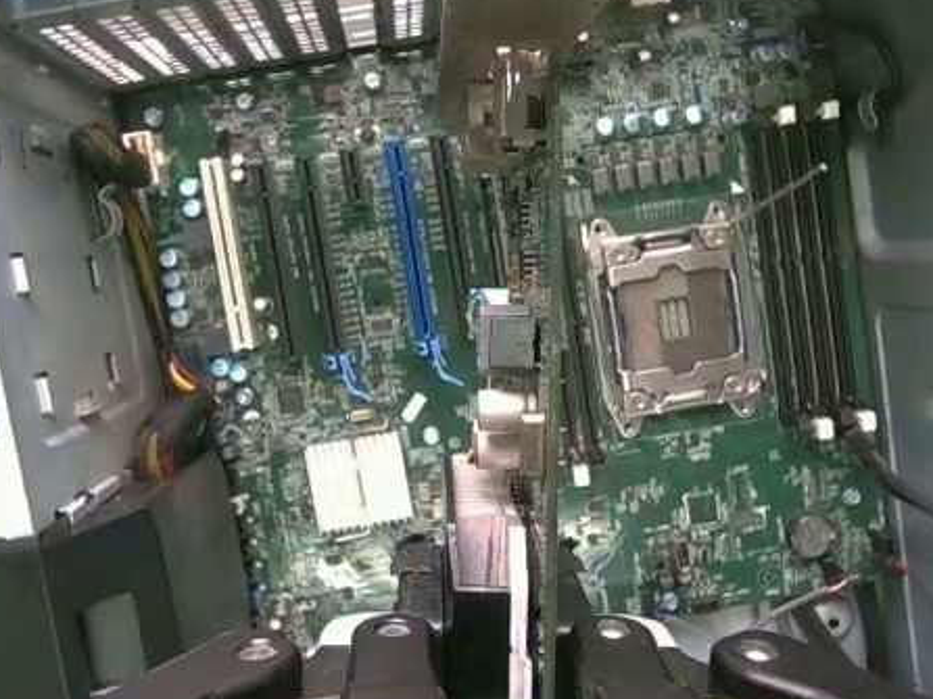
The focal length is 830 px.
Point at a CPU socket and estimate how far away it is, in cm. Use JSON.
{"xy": [671, 293], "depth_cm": 38.2}
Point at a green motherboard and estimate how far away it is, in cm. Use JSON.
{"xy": [364, 247], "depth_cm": 37.7}
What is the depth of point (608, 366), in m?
0.38
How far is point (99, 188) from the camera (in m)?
0.34
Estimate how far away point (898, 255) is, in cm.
36.1
